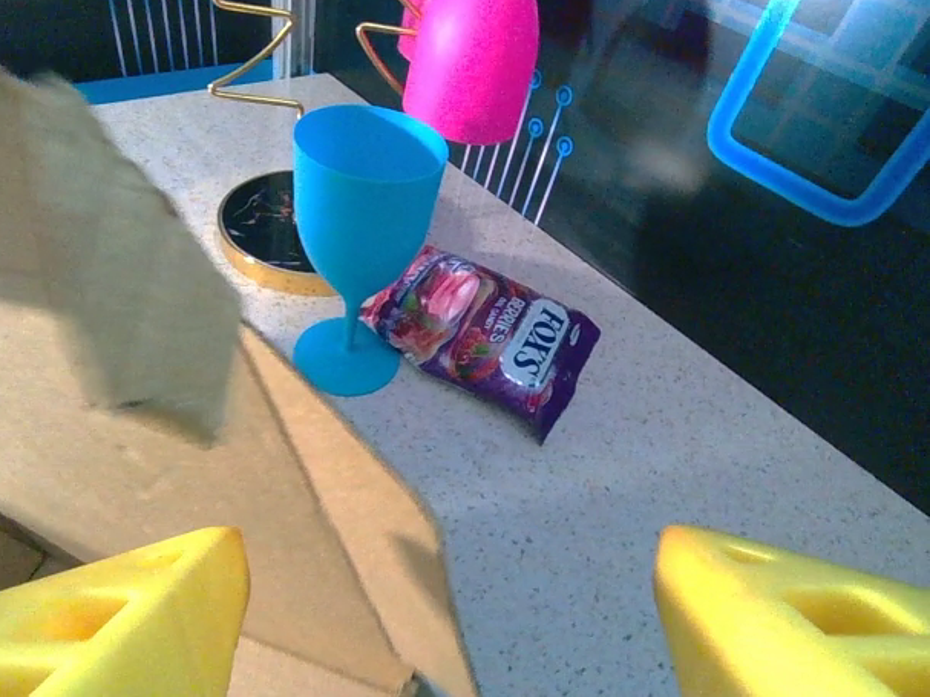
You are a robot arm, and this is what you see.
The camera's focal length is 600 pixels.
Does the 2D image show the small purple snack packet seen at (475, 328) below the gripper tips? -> no
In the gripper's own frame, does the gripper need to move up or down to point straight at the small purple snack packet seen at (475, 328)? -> down
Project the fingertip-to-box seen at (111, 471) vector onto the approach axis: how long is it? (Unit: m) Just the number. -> 0.058
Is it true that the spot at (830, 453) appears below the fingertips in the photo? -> no
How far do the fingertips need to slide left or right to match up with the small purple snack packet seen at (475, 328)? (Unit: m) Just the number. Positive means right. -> 0.021
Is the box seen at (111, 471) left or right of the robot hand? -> left
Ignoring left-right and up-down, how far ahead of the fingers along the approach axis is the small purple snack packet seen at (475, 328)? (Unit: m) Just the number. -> 0.324
